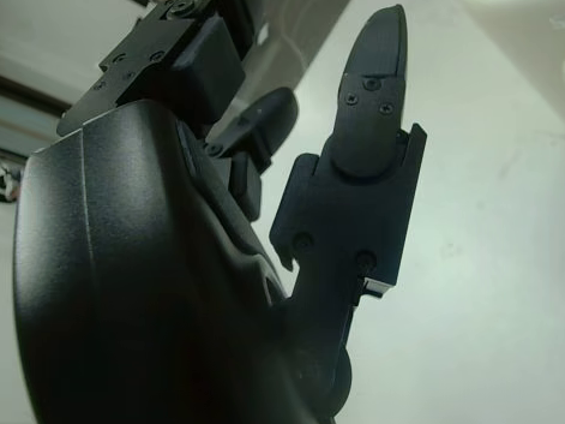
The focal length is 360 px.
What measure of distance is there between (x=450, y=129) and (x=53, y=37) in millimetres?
4061

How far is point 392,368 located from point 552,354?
0.368 ft

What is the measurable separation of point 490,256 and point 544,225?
0.039m

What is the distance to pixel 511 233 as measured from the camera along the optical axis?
239 mm

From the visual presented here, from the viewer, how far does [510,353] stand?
220 millimetres

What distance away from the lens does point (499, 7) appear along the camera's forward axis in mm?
127

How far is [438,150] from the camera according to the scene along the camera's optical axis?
304 mm

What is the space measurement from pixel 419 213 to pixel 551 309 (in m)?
0.117

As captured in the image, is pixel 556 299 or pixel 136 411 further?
pixel 556 299

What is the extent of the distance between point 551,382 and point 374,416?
131 mm

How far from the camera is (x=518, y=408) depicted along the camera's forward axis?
0.208m

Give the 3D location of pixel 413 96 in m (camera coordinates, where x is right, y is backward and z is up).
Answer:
(0.130, -0.347, 0.115)

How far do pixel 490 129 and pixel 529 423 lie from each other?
0.198 metres

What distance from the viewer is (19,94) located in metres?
3.397

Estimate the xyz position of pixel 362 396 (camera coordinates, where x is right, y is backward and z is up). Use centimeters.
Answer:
(6.6, -29.7, -15.1)

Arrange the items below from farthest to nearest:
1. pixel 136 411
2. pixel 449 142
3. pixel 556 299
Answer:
pixel 449 142 → pixel 556 299 → pixel 136 411

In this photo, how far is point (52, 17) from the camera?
10.436 feet

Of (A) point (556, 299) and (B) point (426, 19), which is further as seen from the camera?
(B) point (426, 19)

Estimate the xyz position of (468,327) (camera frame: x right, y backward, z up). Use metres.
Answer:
(0.127, -0.245, -0.079)

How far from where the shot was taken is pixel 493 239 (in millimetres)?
246

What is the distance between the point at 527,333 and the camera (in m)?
0.216

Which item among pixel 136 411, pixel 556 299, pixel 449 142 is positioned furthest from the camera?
pixel 449 142
